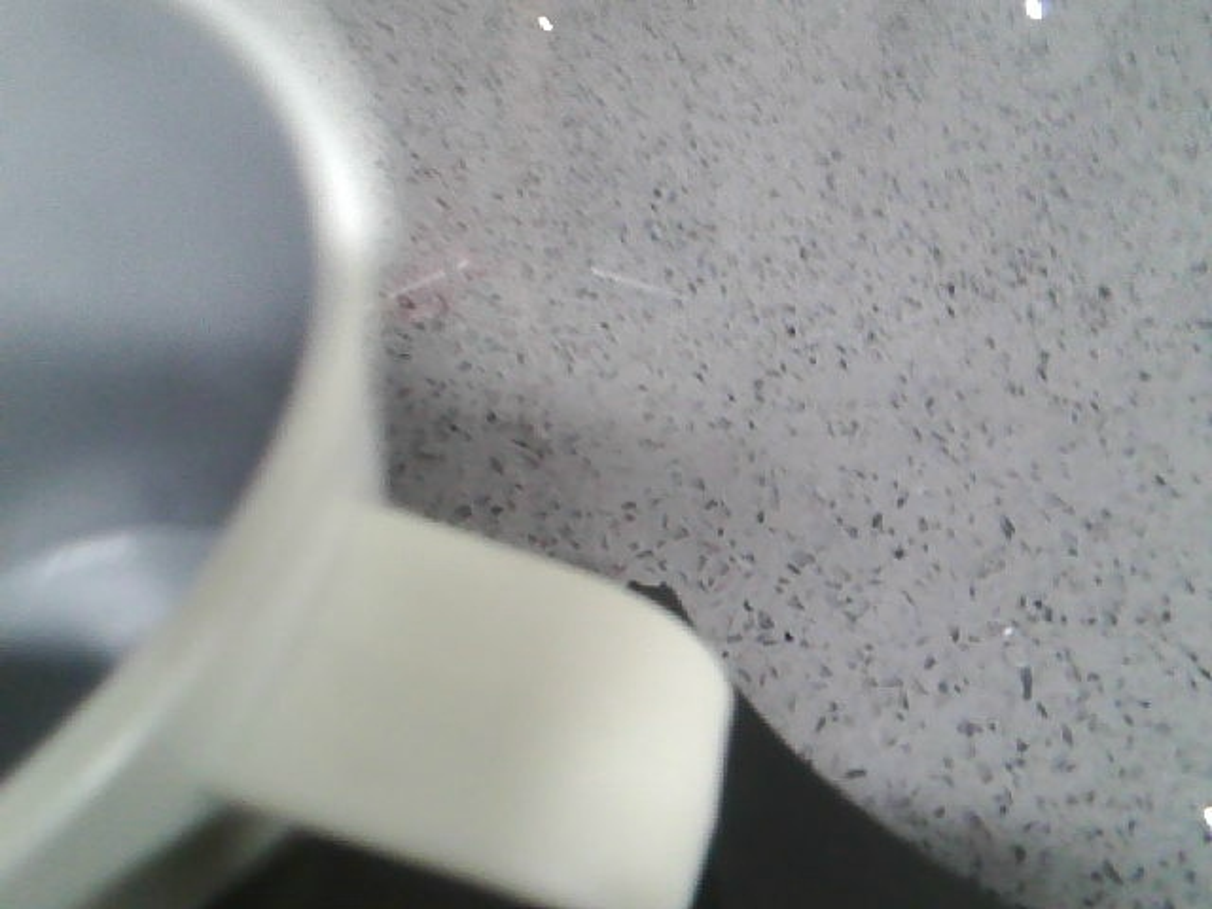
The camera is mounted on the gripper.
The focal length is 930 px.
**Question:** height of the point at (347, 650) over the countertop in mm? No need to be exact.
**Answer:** 81 millimetres

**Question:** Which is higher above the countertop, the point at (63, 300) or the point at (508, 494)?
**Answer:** the point at (63, 300)

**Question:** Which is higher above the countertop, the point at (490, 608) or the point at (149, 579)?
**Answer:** the point at (490, 608)

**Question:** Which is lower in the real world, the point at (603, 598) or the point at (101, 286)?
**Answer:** the point at (101, 286)

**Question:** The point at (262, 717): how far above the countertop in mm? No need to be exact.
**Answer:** 80 millimetres

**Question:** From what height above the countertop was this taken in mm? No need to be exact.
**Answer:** 137 millimetres

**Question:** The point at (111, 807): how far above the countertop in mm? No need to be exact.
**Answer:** 78 millimetres

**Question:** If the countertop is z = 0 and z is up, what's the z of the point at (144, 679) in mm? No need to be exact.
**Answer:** 82 millimetres

